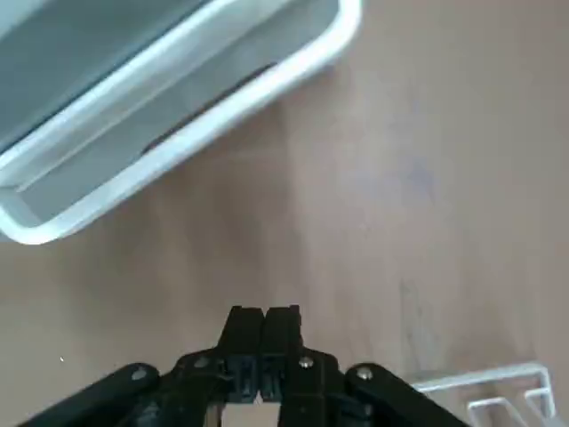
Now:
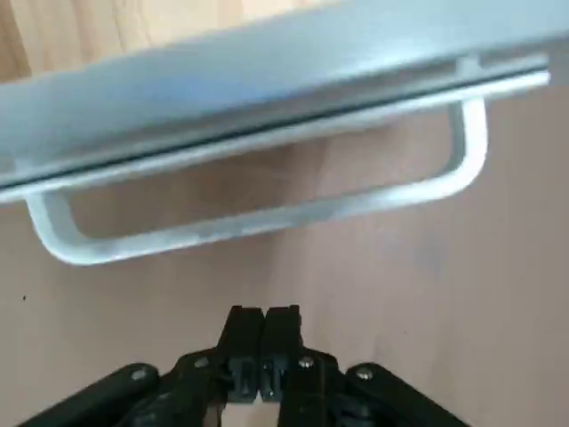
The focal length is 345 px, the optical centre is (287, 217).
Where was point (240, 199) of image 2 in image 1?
[221, 191]
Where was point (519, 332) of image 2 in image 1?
[530, 217]
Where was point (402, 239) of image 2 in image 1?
[384, 170]
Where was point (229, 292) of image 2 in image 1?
[243, 281]
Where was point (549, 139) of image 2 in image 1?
[485, 22]
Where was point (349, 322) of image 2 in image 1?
[365, 268]
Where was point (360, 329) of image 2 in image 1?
[378, 271]
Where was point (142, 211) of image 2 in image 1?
[137, 236]
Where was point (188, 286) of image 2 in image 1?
[203, 291]
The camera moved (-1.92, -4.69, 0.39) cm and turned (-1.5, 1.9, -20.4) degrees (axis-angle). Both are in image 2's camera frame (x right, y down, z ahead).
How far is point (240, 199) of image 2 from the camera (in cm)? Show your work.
Same point in image 1: (221, 191)
Lens distortion: small
Corrected for the turn = (221, 191) rotated by (1.5, -1.9, 20.4) degrees = (224, 158)
Disparity in y = 158 - 199 = -41 px
Pixels from centre = 158 - 217 = -59 px
Depth = (focal length · move down - pixels from centre · move ahead) / disparity = (345 · (-4.69) - (-59) · 0.39) / (-41) = (-1618.05 - (-23.01)) / (-41) = -1595.04 / (-41) = 38.9 cm
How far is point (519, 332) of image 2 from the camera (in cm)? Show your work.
Same point in image 1: (530, 217)
Lens distortion: small
Corrected for the turn = (530, 217) rotated by (1.5, -1.9, 20.4) degrees = (500, 289)
Disparity in y = 289 - 332 = -43 px
Pixels from centre = 289 - 217 = 72 px
Depth = (focal length · move down - pixels from centre · move ahead) / disparity = (345 · (-4.69) - 72 · 0.39) / (-43) = (-1618.05 - 28.08) / (-43) = -1646.13 / (-43) = 38.3 cm
